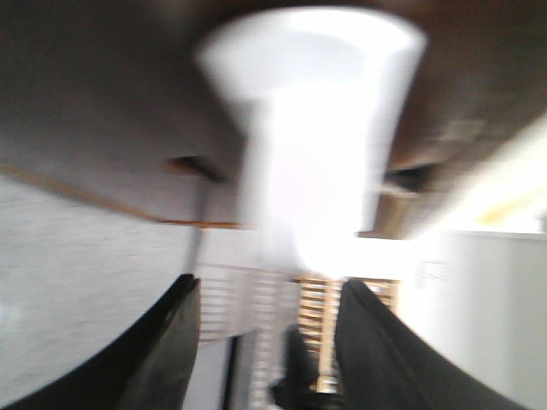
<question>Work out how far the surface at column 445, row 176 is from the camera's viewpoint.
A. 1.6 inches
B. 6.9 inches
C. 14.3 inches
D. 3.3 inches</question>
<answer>B</answer>
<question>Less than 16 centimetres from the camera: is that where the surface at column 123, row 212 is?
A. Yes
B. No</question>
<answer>B</answer>
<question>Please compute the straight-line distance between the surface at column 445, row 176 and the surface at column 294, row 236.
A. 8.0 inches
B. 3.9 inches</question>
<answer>B</answer>
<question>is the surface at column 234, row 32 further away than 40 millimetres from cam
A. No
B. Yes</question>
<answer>B</answer>
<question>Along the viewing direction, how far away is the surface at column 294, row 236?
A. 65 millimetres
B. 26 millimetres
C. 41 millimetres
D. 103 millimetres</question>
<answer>D</answer>
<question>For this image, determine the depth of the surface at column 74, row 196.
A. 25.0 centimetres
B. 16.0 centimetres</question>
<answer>A</answer>
